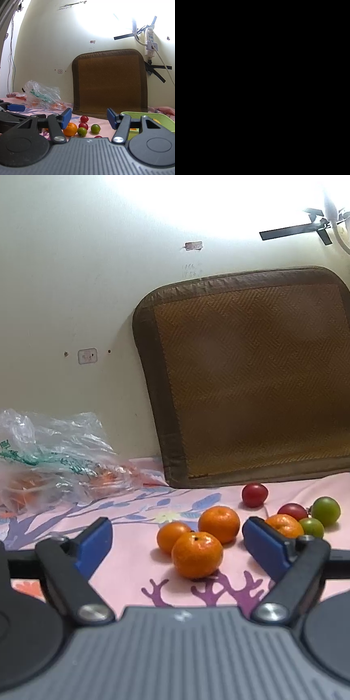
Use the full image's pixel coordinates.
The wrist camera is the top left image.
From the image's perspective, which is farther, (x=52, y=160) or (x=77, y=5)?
(x=77, y=5)

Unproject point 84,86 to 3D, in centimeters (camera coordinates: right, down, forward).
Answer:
(-1.5, -0.6, 53.6)

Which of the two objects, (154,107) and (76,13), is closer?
(154,107)

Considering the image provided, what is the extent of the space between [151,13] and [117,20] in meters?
0.250

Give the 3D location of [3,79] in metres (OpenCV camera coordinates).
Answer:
(-0.760, -0.068, 0.675)

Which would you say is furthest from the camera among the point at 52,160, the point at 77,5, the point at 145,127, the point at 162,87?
the point at 77,5

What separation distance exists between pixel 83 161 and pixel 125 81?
469mm

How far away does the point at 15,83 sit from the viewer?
74.6 cm

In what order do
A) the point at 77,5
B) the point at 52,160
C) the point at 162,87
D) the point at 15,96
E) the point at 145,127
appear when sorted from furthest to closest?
the point at 15,96 → the point at 77,5 → the point at 162,87 → the point at 145,127 → the point at 52,160

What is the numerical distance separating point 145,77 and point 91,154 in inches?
19.36

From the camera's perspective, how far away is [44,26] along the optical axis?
2.062 ft

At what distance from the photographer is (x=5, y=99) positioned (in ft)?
1.758

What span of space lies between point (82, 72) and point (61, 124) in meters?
0.465

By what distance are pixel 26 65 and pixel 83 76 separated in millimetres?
504

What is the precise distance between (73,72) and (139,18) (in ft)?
1.708

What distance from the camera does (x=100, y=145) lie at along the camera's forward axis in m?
0.052

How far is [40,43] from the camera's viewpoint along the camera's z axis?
2.101 ft

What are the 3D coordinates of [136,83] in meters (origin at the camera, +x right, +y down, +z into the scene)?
(0.238, -0.017, 0.446)

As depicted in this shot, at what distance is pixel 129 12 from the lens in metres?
0.448

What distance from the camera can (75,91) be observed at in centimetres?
55.9

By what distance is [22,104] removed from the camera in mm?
521

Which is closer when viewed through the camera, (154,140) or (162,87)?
(154,140)

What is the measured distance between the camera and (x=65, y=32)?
0.575m
